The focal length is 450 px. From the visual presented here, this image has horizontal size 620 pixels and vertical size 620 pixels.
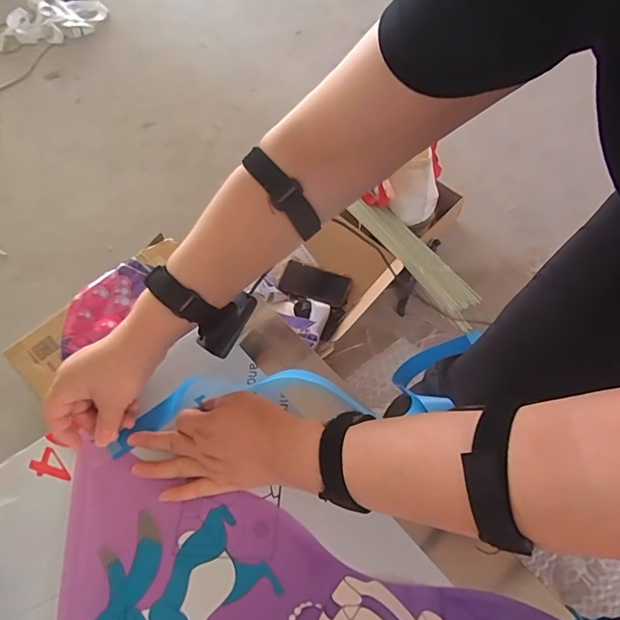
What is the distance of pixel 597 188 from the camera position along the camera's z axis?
1164mm

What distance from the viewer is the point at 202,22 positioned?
154.8cm

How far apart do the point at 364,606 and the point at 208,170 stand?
1.141m

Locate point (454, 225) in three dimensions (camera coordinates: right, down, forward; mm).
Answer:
(366, -213, 1133)

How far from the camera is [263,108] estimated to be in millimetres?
1354

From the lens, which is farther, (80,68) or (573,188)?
(80,68)

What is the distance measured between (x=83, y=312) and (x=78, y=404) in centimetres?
50.5

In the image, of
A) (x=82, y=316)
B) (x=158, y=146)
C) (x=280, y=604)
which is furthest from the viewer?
(x=158, y=146)

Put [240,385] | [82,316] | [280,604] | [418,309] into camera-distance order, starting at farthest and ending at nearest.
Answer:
[418,309] > [82,316] > [240,385] > [280,604]

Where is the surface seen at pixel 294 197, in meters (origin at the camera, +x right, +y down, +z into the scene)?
(-0.013, -0.096, 0.378)

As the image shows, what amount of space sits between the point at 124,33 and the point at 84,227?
0.830m

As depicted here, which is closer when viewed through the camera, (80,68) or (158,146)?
(158,146)

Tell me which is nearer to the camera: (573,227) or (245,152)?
(573,227)

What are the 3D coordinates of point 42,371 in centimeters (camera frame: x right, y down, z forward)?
(-48.5, 11.1, 81.0)

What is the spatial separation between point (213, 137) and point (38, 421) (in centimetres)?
88.1

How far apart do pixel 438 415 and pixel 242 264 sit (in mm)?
207

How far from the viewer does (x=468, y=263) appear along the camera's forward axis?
1108 mm

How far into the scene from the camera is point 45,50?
1.462 meters

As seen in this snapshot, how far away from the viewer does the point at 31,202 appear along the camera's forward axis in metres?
1.140

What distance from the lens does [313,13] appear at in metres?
1.595

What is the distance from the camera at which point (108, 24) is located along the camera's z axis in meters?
1.527

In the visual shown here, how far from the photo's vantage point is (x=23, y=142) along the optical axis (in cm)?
125.3

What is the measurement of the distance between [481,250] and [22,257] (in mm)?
1127
